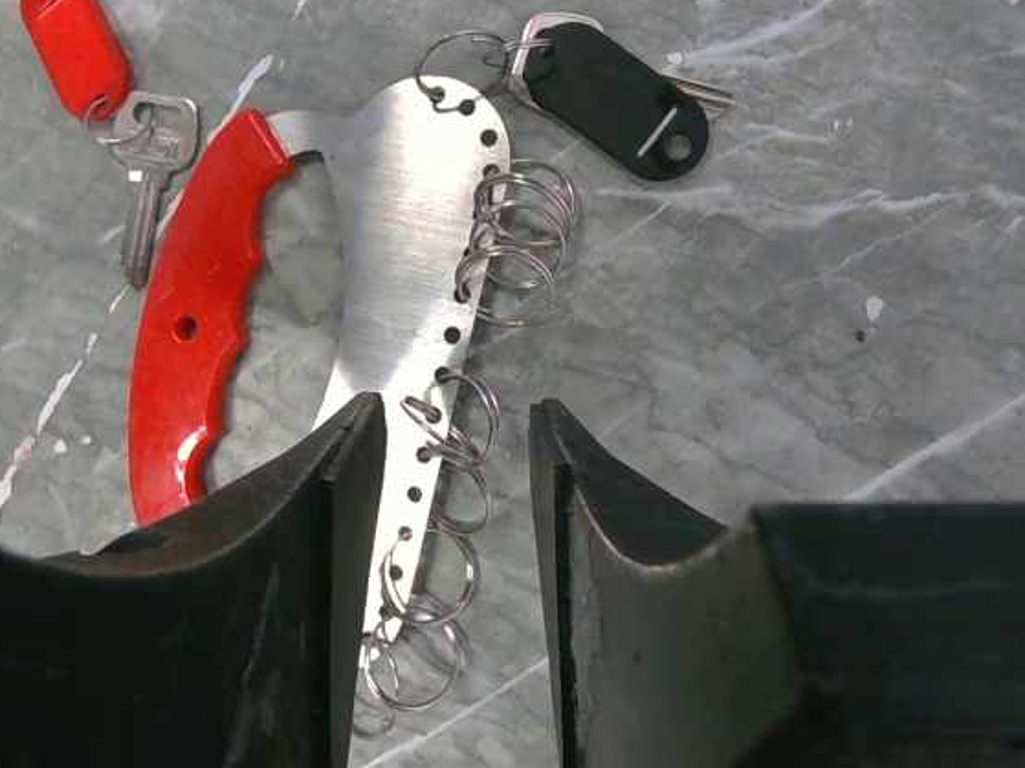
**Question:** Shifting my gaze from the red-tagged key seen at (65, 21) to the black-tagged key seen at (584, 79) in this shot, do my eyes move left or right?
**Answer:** right

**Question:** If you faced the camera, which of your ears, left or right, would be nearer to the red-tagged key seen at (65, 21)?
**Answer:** right

